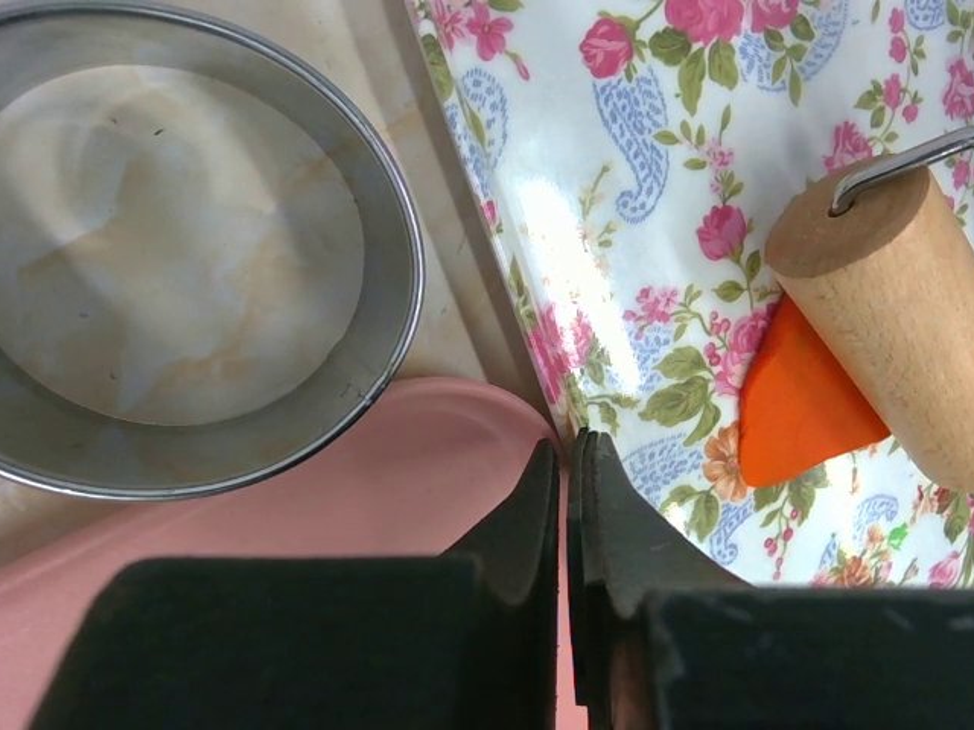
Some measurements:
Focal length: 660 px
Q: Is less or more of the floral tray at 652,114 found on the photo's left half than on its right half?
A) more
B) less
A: B) less
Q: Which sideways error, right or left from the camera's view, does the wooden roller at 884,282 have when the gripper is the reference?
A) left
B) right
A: B) right
